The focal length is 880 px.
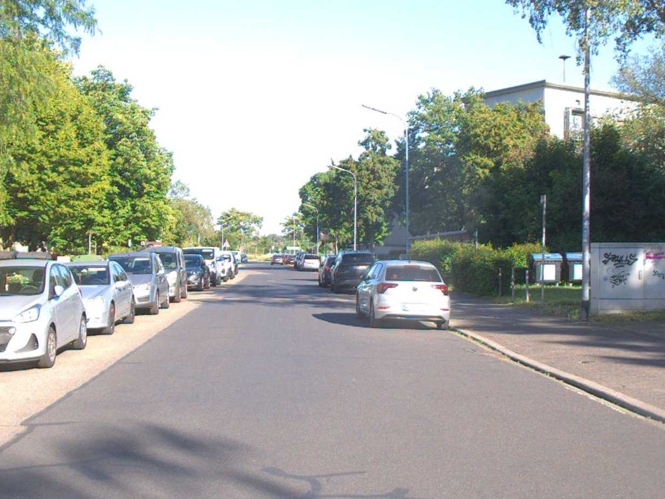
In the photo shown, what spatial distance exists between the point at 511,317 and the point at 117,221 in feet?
104

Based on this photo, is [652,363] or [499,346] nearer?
[652,363]

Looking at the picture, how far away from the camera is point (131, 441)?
723 cm

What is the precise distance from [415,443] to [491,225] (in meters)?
39.9

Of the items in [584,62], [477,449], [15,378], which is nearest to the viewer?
[477,449]

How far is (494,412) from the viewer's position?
349 inches

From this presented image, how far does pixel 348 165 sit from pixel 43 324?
68.0m

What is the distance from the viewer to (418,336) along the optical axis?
56.0 ft

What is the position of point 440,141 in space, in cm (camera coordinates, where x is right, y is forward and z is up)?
(951, 7770, 908)

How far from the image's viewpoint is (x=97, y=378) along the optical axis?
434 inches

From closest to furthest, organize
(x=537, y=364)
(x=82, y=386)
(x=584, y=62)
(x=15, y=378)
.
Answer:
(x=82, y=386) < (x=15, y=378) < (x=537, y=364) < (x=584, y=62)

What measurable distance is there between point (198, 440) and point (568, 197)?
35391 millimetres

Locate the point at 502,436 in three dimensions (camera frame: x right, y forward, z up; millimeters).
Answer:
(1490, 7745, -1559)

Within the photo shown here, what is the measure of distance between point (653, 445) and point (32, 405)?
602 cm

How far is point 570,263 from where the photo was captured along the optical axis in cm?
3742

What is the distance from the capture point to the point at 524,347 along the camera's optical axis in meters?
15.4

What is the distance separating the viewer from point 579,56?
1819 centimetres

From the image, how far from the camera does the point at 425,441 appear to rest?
7.42 metres

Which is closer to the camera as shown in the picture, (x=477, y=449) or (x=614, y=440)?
(x=477, y=449)

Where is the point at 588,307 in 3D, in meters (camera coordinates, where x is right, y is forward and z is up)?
(6.10, 21.15, -1.31)

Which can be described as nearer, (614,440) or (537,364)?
(614,440)

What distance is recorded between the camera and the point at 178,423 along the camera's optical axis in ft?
26.0

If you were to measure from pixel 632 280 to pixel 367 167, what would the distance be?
6048 centimetres
